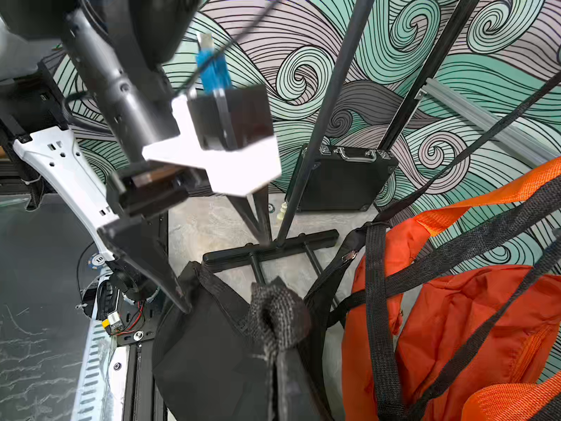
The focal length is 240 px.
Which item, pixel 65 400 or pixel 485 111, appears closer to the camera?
pixel 65 400

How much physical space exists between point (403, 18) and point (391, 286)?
63.4 cm

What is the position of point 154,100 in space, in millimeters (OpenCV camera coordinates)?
(-92, -75, 166)

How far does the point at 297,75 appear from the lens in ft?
2.006

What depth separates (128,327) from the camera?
425mm

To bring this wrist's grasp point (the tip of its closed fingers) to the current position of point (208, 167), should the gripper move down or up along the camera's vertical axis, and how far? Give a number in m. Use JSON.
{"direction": "up", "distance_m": 0.071}

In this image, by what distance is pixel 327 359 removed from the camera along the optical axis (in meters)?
0.509

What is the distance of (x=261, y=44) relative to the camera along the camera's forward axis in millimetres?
534

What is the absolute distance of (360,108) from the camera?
2.468 ft

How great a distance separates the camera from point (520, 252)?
1.836 feet

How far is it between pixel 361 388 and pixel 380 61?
717mm

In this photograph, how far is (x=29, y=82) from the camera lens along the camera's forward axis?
0.943 ft

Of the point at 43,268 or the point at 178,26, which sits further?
the point at 43,268

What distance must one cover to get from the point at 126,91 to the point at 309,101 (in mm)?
586

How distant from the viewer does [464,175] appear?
0.657 metres

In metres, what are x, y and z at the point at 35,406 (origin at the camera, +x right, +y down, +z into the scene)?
(-0.362, 0.269, 0.335)

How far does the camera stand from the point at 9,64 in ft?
0.775

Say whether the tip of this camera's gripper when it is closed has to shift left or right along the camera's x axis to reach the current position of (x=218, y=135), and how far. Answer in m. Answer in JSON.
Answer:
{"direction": "left", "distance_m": 0.025}

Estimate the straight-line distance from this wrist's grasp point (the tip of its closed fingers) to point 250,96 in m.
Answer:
0.098

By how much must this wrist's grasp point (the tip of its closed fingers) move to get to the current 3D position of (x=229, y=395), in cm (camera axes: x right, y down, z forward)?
(-8.4, 24.0, 29.9)

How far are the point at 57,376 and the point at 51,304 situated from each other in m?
0.123

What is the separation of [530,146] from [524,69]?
0.161 m

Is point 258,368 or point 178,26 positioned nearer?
point 258,368

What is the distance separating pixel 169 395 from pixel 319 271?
0.411 m

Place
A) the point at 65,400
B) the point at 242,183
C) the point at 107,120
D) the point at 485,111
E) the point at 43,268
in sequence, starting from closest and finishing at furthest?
the point at 242,183, the point at 107,120, the point at 65,400, the point at 43,268, the point at 485,111

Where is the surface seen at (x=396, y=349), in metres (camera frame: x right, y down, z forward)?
(0.162, 0.183, 0.341)

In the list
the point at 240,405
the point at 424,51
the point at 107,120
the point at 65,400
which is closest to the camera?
the point at 240,405
